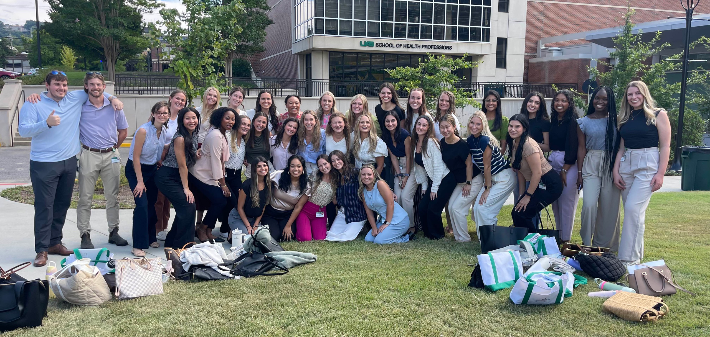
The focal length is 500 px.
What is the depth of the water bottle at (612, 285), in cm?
452.7
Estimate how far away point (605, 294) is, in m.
4.359
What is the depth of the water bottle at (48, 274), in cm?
436.7
